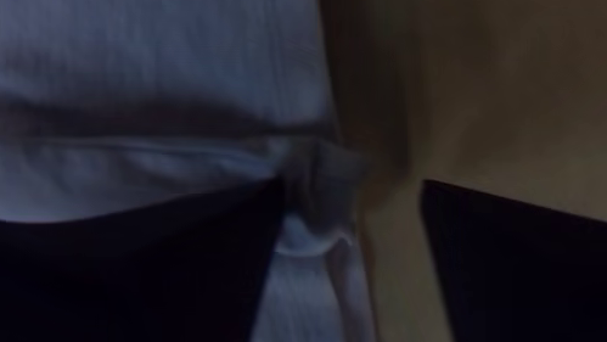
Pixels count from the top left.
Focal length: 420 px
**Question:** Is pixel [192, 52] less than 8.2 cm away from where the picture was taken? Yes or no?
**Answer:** No

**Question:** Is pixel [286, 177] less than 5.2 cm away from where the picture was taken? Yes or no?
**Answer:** No

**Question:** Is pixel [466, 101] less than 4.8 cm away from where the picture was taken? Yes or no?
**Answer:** No

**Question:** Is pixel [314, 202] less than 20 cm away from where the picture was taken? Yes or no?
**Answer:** Yes

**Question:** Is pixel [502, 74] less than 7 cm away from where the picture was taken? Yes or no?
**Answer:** No

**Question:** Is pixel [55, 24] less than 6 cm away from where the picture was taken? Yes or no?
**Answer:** No

